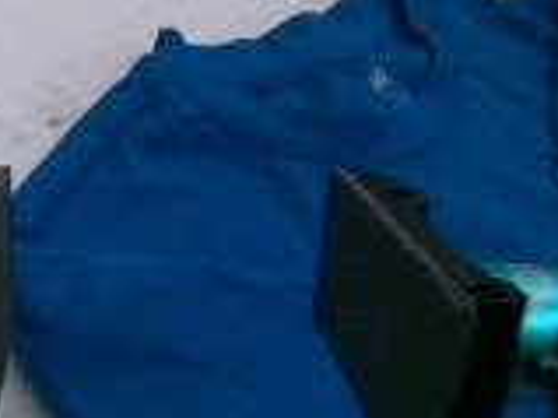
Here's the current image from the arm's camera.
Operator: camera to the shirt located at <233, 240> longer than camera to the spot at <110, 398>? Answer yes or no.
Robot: Yes.
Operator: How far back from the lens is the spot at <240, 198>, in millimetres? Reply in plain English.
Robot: Along the camera's viewing axis, the spot at <240, 198> is 209 millimetres out.
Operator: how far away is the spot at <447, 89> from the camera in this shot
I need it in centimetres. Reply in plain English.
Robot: Seen from the camera, the spot at <447, 89> lies at a depth of 28.3 centimetres.
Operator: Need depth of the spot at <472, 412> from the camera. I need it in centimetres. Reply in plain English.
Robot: In camera coordinates, the spot at <472, 412> has a depth of 8.2 centimetres.
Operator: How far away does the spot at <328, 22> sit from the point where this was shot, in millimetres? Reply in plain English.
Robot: The estimated depth of the spot at <328, 22> from the camera is 282 millimetres.
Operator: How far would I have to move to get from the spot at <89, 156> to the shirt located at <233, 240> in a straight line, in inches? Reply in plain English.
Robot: The direct distance between the spot at <89, 156> and the shirt located at <233, 240> works out to 1.7 inches.
